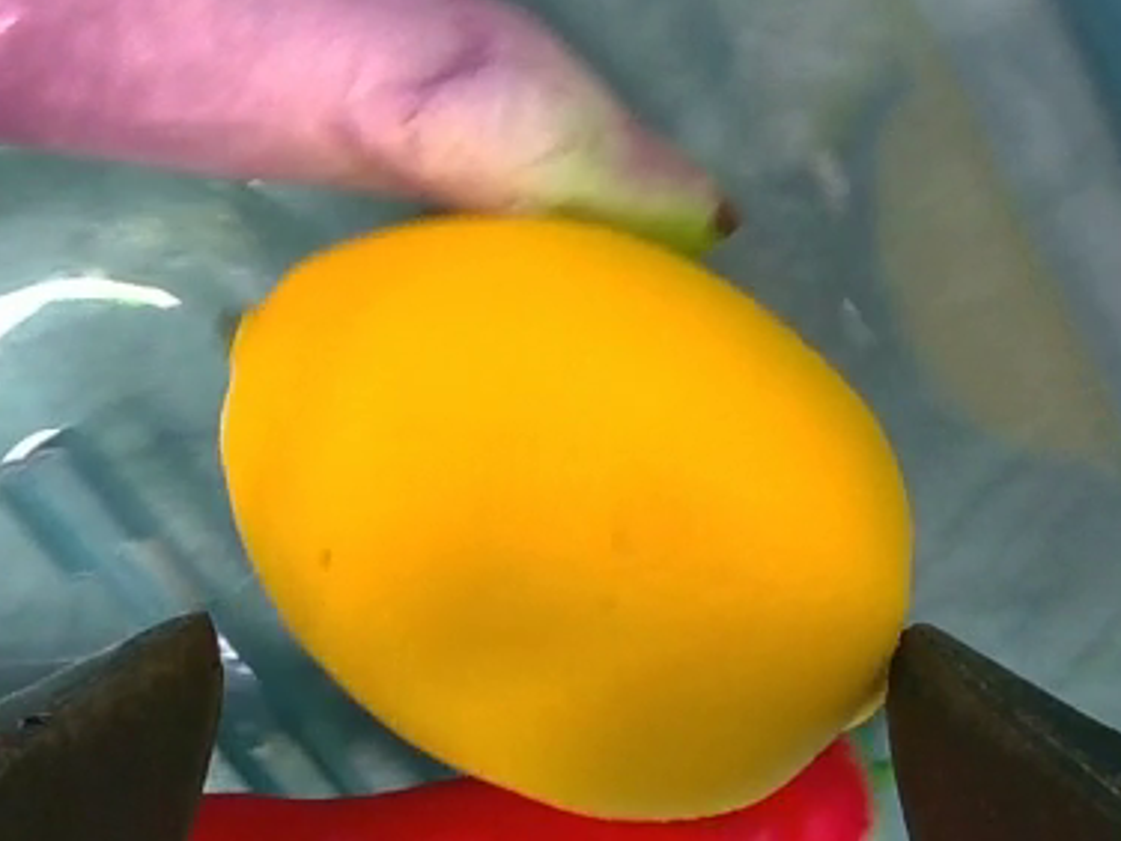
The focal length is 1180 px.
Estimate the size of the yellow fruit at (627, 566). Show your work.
Physical span ≈ 8.2 cm
Opposite edges: (318, 256), (813, 752)
Apparent span = √((813 − 318)² + (752 − 256)²) = 701 px
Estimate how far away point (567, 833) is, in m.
0.16
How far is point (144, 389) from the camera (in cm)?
17.3
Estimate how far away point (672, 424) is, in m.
0.12
